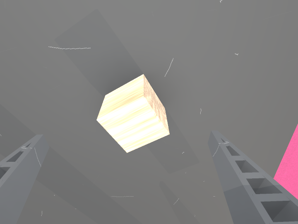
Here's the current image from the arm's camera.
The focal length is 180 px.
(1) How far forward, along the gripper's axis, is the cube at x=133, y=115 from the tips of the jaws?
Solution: 31mm
